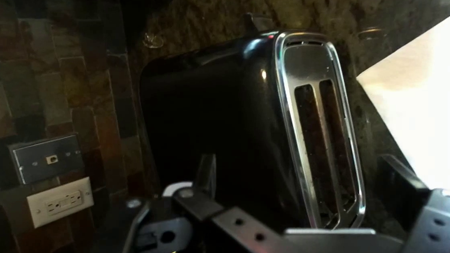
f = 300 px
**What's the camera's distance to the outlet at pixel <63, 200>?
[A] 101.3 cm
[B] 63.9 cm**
B

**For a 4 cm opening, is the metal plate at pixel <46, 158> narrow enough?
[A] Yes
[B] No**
B

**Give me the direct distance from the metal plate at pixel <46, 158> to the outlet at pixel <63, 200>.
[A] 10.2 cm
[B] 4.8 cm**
A

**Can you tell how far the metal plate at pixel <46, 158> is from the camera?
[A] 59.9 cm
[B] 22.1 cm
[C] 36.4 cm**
A

